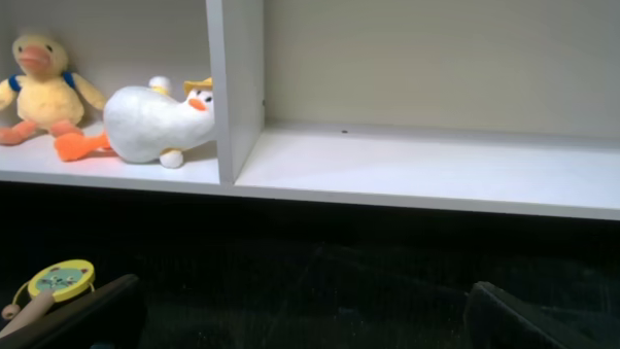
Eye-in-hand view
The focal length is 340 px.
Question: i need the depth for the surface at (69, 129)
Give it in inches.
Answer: The camera is 14.7 inches from the surface at (69, 129).

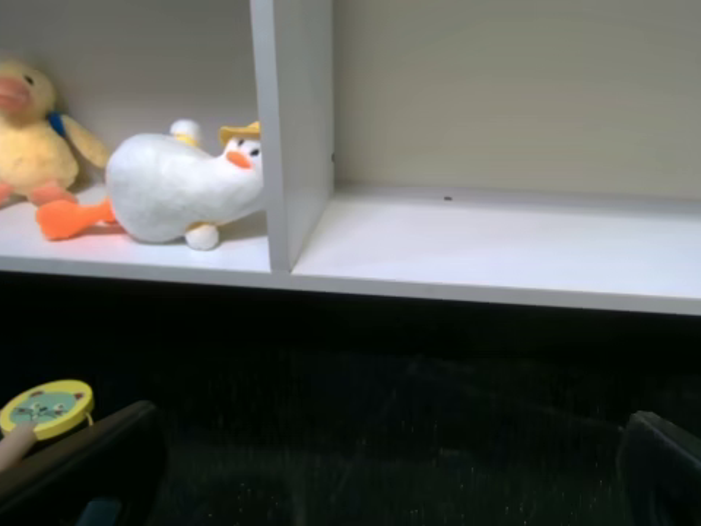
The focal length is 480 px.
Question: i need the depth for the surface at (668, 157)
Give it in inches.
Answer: The camera is 16.8 inches from the surface at (668, 157).

